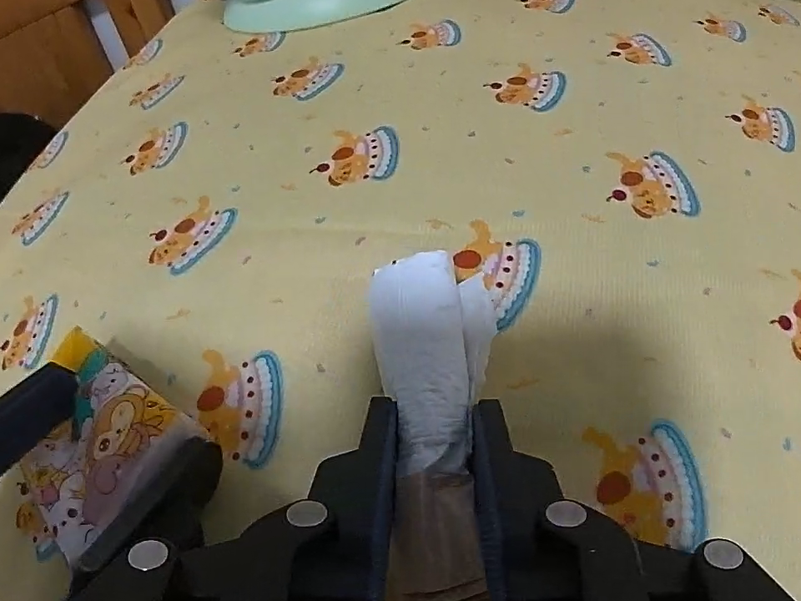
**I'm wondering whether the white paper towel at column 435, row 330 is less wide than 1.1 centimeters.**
No

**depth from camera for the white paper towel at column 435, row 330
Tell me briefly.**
The white paper towel at column 435, row 330 appears at a camera distance of 12.3 centimeters.

